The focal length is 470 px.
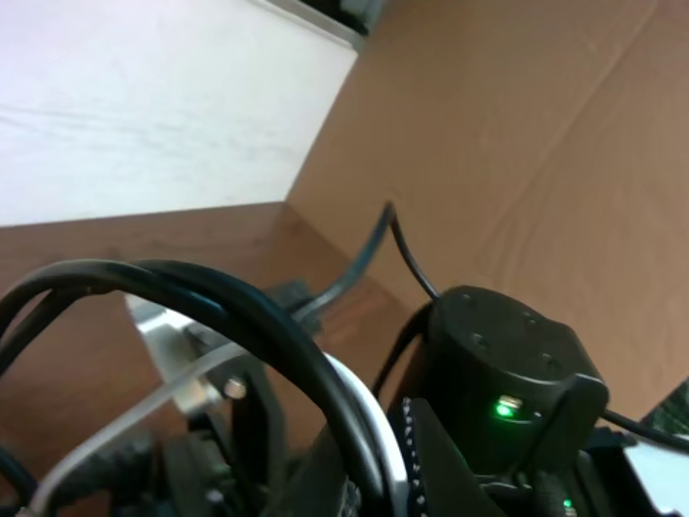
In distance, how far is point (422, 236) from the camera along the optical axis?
91.5 centimetres

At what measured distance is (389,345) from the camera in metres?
0.816

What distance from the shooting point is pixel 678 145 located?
0.673 m

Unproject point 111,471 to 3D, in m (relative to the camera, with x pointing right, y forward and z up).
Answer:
(-0.083, 0.173, -0.076)

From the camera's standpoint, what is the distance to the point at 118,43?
0.550 metres

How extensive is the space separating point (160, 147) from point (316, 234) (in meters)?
0.400

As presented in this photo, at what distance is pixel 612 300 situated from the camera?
75.9 centimetres

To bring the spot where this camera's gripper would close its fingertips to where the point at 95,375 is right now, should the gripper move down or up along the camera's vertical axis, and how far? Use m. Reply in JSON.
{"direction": "down", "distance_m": 0.085}

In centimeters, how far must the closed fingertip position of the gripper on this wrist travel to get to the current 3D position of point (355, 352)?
66.3

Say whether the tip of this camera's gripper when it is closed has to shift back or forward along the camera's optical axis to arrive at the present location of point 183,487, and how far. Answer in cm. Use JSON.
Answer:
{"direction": "forward", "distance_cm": 6.5}

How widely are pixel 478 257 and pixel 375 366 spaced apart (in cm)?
29.5

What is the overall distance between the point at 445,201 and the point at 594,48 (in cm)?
35.1

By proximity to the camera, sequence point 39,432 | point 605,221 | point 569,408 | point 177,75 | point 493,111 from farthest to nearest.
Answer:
1. point 493,111
2. point 605,221
3. point 177,75
4. point 39,432
5. point 569,408

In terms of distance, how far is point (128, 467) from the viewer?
176 millimetres

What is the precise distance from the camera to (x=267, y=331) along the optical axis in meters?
0.082

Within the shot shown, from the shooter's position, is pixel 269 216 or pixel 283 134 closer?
pixel 283 134

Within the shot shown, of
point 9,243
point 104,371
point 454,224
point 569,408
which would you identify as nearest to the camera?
point 569,408

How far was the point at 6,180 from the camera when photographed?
1.843ft

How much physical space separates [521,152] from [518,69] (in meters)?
0.139

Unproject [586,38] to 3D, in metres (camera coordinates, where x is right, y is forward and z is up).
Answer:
(0.386, 0.709, 0.352)

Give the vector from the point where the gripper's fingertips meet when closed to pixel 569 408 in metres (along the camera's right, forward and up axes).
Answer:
(0.064, 0.047, -0.014)

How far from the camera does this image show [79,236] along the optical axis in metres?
0.647

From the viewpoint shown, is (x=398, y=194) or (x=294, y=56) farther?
(x=398, y=194)

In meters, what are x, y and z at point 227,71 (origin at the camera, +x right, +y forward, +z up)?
(-0.169, 0.697, 0.274)

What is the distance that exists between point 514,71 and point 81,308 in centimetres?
73.2

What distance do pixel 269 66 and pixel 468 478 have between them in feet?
2.567

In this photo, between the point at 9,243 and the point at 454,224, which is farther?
the point at 454,224
